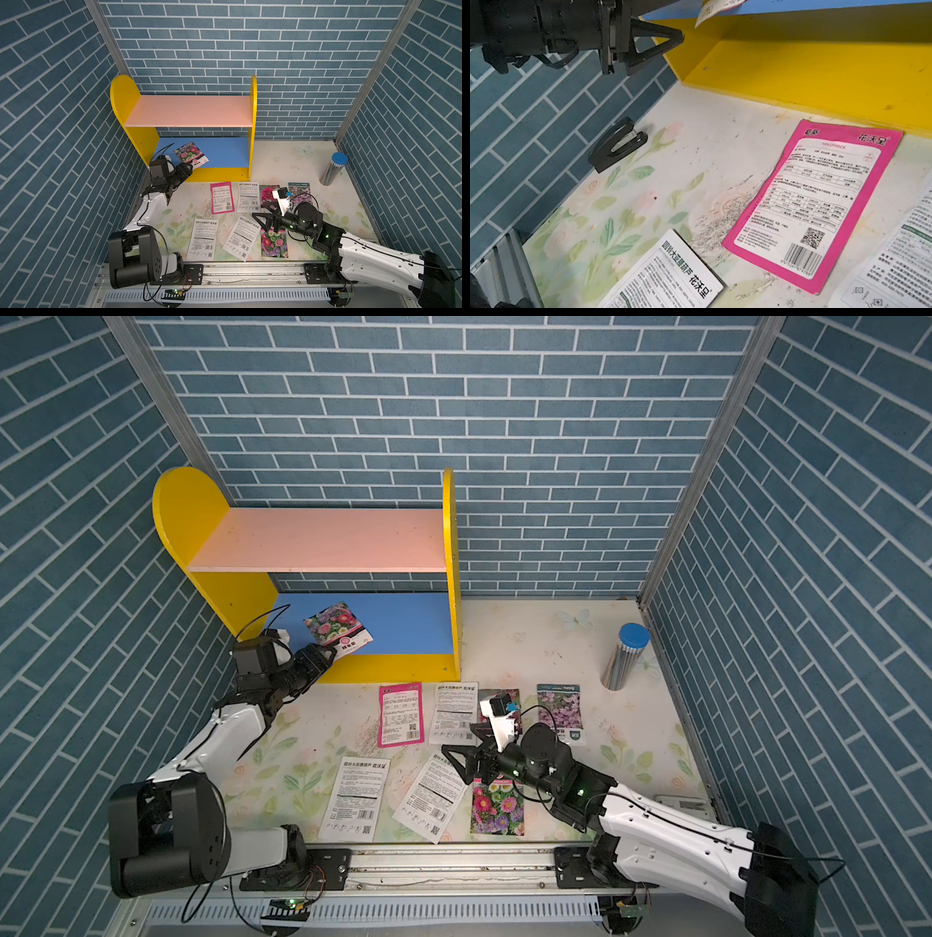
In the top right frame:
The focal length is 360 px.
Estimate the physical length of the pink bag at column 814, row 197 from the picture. roughly 17 centimeters
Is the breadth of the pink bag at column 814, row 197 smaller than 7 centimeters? no
